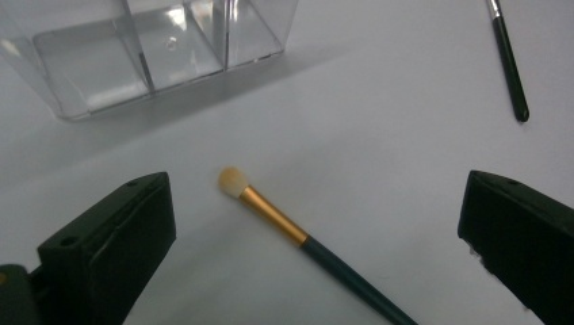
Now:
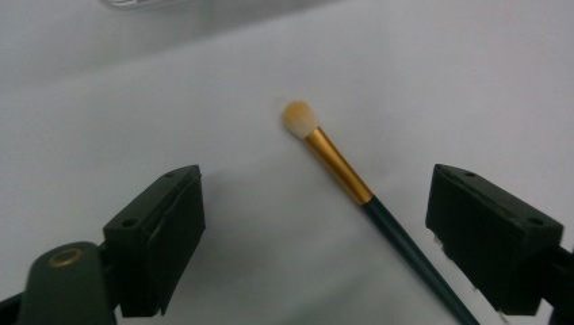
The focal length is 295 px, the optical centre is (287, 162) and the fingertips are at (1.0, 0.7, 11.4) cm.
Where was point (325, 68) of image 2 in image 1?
[250, 139]
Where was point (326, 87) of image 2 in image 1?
[253, 153]
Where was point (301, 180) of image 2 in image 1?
[238, 233]
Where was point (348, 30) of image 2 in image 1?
[266, 108]
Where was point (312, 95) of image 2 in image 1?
[242, 163]
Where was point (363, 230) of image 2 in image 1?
[307, 271]
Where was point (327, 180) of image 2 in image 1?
[265, 230]
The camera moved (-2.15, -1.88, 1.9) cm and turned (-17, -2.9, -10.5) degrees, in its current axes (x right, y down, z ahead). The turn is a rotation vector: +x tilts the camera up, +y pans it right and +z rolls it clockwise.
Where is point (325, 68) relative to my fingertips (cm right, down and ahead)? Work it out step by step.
In image 1: (250, 139)
Lens distortion: small
Corrected for the turn = (250, 139) rotated by (17, 2.9, 10.5) degrees = (276, 41)
Parallax in x = 276 − 325 = -49 px
Pixels from centre = 276 − 287 = -11 px
Depth = (focal length × move right − pixels from centre × move ahead) ÷ parallax = (295 × (-2.15) − (-11) × 1.9) ÷ (-49) = (-634.25 − (-20.9)) ÷ (-49) = -613.35 ÷ (-49) = 12.5 cm
Right of the camera = (x − centre x) × depth ÷ focal length = (325 − 287) × 12.5 ÷ 295 = 1.6 cm
Down from the camera = (y − centre y) × depth ÷ focal length = (68 − 162) × 12.5 ÷ 295 = -4.0 cm
Offset = (right, down, depth) − fingertips = (1.6, -4.0, 12.5) − (1.0, 0.7, 11.4) = (0.6, -4.7, 1.1) cm
Between the fingers? no
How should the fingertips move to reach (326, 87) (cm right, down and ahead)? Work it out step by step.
In image 1: (253, 153)
Lens distortion: small
Corrected for the turn = (253, 153) rotated by (17, 2.9, 10.5) degrees = (277, 57)
Parallax in x = 277 − 326 = -49 px
Pixels from centre = 277 − 287 = -10 px
Depth = (focal length × move right − pixels from centre × move ahead) ÷ parallax = (295 × (-2.15) − (-10) × 1.9) ÷ (-49) = (-634.25 − (-19)) ÷ (-49) = -615.25 ÷ (-49) = 12.6 cm
Right of the camera = (x − centre x) × depth ÷ focal length = (326 − 287) × 12.6 ÷ 295 = 1.7 cm
Down from the camera = (y − centre y) × depth ÷ focal length = (87 − 162) × 12.6 ÷ 295 = -3.2 cm
Offset = (right, down, depth) − fingertips = (1.7, -3.2, 12.6) − (1.0, 0.7, 11.4) = (0.7, -3.9, 1.2) cm
Between the fingers? no
